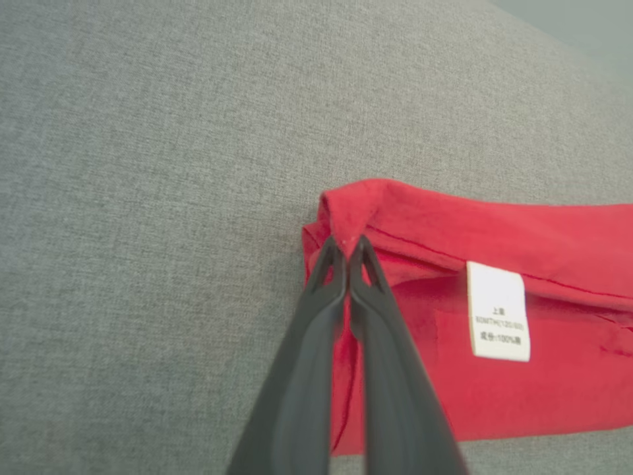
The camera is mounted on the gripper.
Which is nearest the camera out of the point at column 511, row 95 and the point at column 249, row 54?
It looks like the point at column 249, row 54 is nearer.
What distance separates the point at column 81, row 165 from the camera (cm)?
It's about 13.9cm away.
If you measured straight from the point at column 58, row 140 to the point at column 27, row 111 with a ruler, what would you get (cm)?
1.9cm or so.
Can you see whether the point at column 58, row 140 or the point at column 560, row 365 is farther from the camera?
The point at column 560, row 365.
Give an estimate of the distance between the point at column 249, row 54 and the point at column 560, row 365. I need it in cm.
Roughly 24.9cm in a straight line.
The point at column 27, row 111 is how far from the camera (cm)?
Its depth is about 13.9cm.
